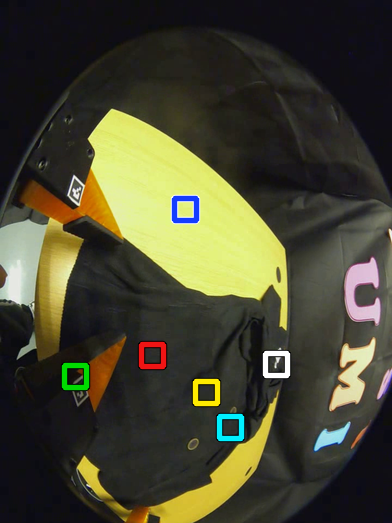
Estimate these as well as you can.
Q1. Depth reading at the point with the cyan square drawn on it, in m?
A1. 0.198

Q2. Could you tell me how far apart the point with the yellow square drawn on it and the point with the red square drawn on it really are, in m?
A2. 0.107

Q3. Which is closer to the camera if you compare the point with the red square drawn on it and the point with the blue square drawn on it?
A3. point with the red square drawn on it

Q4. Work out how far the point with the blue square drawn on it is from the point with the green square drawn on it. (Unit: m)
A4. 0.219

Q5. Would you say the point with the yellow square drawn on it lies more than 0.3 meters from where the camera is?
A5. no

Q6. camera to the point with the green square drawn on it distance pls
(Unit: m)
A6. 0.052

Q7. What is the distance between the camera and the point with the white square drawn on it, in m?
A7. 0.377

